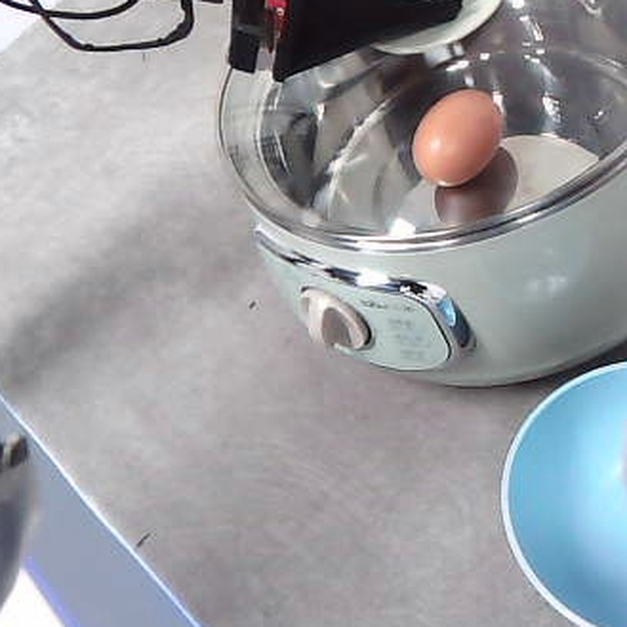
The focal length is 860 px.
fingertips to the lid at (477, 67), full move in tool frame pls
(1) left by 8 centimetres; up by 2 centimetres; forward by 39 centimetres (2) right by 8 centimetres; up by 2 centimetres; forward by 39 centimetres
2
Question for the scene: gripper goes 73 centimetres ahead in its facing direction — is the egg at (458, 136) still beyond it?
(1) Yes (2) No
2
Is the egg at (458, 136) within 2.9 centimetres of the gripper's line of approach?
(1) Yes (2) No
2
